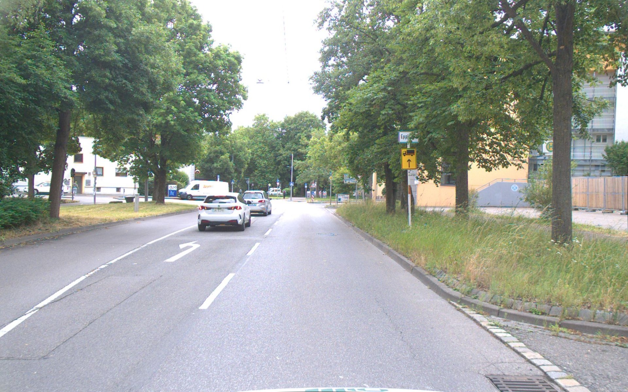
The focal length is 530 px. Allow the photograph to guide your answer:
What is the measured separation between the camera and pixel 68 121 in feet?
68.9

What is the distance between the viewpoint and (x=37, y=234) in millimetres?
16450

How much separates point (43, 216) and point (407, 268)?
12.8 m

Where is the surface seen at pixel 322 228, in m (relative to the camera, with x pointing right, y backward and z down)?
(0.13, -22.78, 1.47)

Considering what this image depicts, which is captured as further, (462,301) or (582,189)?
(582,189)

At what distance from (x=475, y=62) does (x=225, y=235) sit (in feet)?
34.0

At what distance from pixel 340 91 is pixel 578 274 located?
1840 centimetres

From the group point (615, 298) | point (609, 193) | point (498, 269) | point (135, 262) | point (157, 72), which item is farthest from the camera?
point (609, 193)

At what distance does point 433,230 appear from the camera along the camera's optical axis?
1162 centimetres

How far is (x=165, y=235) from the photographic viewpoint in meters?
18.5

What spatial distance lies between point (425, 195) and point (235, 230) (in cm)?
3429

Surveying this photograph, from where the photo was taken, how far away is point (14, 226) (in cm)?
1593

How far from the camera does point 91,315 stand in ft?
22.0

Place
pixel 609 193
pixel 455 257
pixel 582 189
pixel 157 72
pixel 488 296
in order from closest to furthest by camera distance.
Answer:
pixel 488 296, pixel 455 257, pixel 157 72, pixel 609 193, pixel 582 189

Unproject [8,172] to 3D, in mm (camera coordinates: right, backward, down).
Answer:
(-10096, -17147, -626)

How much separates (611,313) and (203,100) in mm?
34386

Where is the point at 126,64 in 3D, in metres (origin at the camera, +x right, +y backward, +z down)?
(-6.95, -19.02, -4.41)

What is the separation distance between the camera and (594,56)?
37.6 ft

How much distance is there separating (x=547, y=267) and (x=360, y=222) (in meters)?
14.2

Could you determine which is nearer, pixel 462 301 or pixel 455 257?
pixel 462 301

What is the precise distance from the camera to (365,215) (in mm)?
23172

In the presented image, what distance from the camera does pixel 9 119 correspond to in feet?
50.0

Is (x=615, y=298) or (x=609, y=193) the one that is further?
(x=609, y=193)
